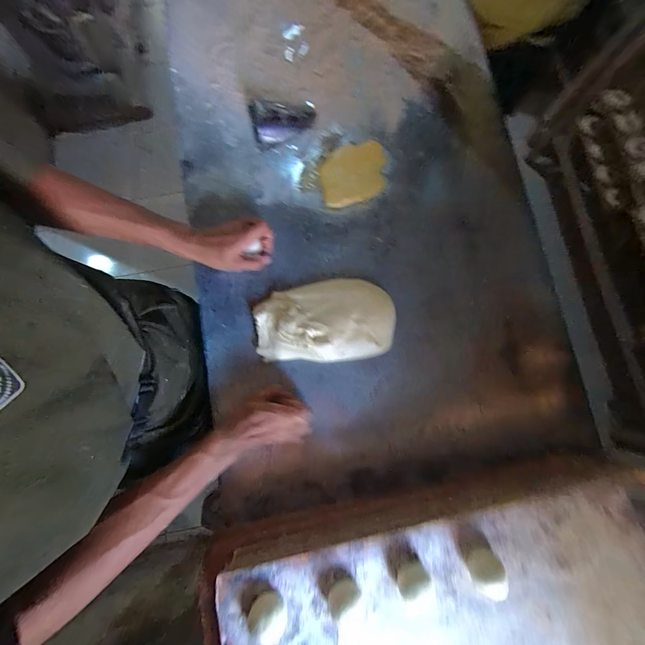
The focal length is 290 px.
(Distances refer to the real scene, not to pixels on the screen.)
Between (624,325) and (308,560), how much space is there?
1.670 meters

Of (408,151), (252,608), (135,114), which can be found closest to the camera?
(252,608)

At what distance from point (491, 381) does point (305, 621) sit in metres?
0.445

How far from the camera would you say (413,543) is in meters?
0.363

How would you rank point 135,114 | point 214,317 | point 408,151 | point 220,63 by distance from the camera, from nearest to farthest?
1. point 214,317
2. point 408,151
3. point 220,63
4. point 135,114

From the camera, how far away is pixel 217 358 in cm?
49.0

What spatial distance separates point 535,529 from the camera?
37.6cm

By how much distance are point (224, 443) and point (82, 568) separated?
17.4 centimetres

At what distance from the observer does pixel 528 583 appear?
0.366 meters

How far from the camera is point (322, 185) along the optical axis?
21.08 inches

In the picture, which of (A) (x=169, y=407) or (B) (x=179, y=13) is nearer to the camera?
(A) (x=169, y=407)

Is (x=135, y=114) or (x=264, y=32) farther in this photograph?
(x=135, y=114)

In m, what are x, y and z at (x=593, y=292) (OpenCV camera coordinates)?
(1.311, -0.145, 1.392)

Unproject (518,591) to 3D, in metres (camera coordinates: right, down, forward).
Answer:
(0.249, 0.341, 0.364)

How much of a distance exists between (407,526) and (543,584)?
0.184 meters

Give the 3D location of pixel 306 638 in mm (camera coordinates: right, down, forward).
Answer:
(-19, 377, 343)

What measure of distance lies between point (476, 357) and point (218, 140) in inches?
25.02

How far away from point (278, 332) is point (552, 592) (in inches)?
19.63

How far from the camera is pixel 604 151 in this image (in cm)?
122.9

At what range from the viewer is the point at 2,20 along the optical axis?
138.1cm

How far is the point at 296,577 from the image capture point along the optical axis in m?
0.355

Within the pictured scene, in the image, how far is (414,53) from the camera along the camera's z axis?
0.603m

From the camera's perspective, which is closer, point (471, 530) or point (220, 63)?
point (471, 530)
